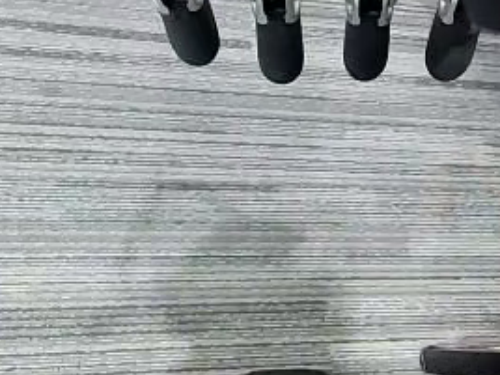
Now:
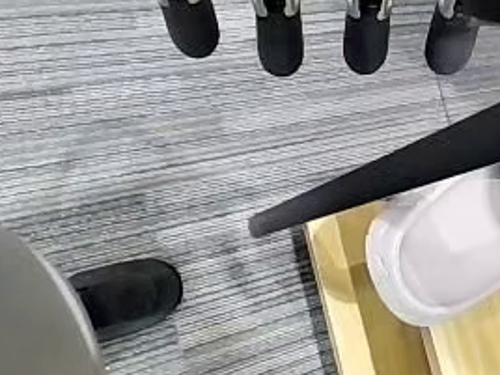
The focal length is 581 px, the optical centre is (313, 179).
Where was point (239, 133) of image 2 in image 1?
[424, 259]
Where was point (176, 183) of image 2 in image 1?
[356, 299]
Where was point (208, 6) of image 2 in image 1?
on the gripper
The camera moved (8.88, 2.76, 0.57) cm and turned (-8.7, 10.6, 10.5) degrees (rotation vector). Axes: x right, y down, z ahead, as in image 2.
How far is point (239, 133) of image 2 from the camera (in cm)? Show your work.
Same point in image 1: (424, 259)
Lens distortion: small
Corrected for the turn = (424, 259) rotated by (8.7, -10.6, -10.5) degrees = (320, 159)
Parallax in x = 320 - 239 = 81 px
Pixels from centre = 320 - 313 = 7 px
Depth = (focal length × move right - pixels from centre × move ahead) / parallax = (581 × 8.88 - 7 × 0.57) / 81 = (5159.28 - 3.99) / 81 = 5155.29 / 81 = 63.6 cm
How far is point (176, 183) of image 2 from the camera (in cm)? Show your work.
Same point in image 1: (356, 299)
Lens distortion: small
Corrected for the turn = (356, 299) rotated by (8.7, -10.6, -10.5) degrees = (262, 210)
Parallax in x = 262 - 176 = 86 px
Pixels from centre = 262 - 313 = -51 px
Depth = (focal length × move right - pixels from centre × move ahead) / parallax = (581 × 8.88 - (-51) × 0.57) / 86 = (5159.28 - (-29.07)) / 86 = 5188.35 / 86 = 60.3 cm
